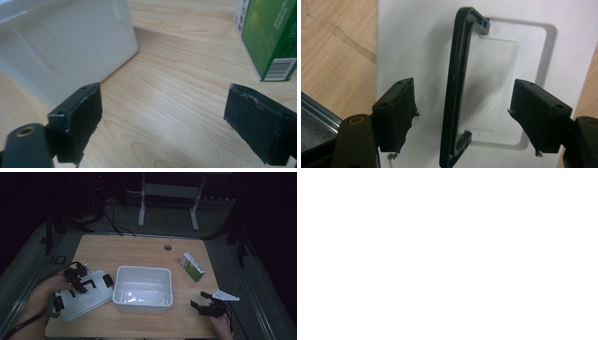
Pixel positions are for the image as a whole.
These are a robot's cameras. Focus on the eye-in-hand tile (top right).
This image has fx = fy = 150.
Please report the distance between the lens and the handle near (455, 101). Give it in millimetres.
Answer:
approximately 94 mm
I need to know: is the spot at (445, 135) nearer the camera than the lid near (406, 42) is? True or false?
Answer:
true
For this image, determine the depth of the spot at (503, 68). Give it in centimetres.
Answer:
approximately 13.3 cm
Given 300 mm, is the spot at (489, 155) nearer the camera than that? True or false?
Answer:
true
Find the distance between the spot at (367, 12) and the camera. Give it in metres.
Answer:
approximately 0.148 m
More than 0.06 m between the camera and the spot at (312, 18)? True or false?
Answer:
true
